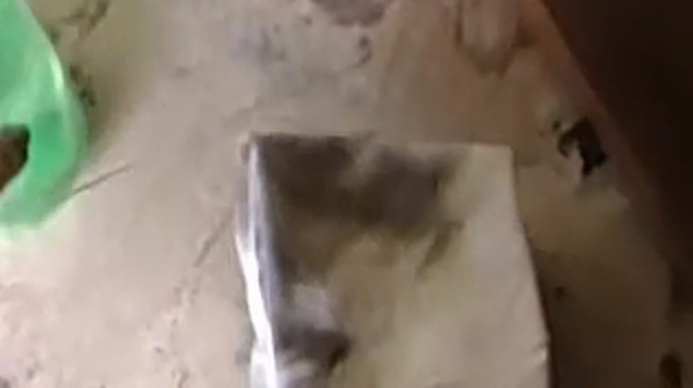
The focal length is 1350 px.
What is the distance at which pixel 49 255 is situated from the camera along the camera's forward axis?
0.66 meters

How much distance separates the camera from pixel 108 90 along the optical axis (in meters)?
0.69

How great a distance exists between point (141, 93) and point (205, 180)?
0.190 ft

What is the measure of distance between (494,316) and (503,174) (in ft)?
0.25

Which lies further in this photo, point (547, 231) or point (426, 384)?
point (547, 231)

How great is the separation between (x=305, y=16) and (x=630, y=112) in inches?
6.78

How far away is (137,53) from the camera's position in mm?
698

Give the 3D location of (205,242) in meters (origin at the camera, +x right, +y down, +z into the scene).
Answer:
(-0.071, 0.024, 0.677)

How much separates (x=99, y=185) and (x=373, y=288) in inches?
6.57

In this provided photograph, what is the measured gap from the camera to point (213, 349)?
663 mm

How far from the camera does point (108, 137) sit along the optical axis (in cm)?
68.4

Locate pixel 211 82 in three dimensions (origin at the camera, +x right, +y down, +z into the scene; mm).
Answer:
(-70, -58, 695)

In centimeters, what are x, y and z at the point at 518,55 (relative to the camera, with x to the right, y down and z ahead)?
(8.8, -7.1, 70.3)

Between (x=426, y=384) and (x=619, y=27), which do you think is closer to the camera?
(x=426, y=384)

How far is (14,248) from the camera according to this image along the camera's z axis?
661 millimetres

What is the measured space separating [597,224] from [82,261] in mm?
258

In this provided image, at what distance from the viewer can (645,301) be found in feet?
2.20

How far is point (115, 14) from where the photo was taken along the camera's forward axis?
70.1 centimetres

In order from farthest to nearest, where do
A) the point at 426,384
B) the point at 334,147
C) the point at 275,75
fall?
1. the point at 275,75
2. the point at 334,147
3. the point at 426,384

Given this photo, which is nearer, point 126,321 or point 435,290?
point 435,290

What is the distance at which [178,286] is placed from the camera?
0.67m

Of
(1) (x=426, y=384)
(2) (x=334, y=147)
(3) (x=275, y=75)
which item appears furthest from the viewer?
(3) (x=275, y=75)

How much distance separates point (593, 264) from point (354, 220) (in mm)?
139
